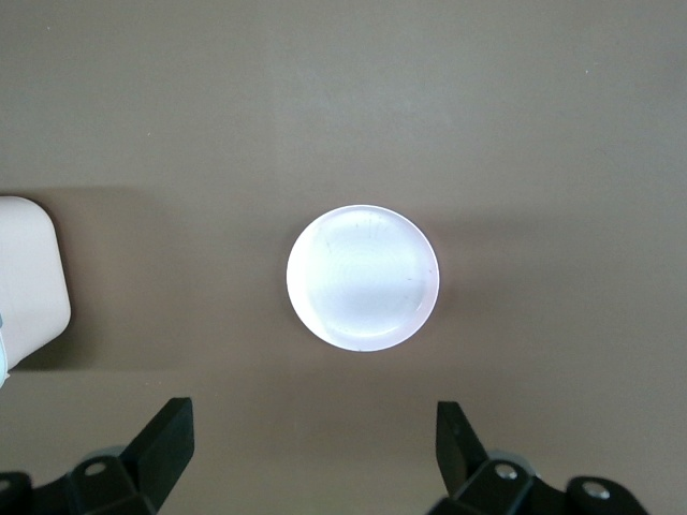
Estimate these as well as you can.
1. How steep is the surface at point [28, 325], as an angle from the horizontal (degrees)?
79
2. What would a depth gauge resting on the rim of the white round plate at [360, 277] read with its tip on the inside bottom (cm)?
1.1
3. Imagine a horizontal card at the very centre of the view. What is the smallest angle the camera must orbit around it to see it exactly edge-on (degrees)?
76
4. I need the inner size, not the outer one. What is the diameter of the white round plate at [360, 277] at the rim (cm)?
17.1
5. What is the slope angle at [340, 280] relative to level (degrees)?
1
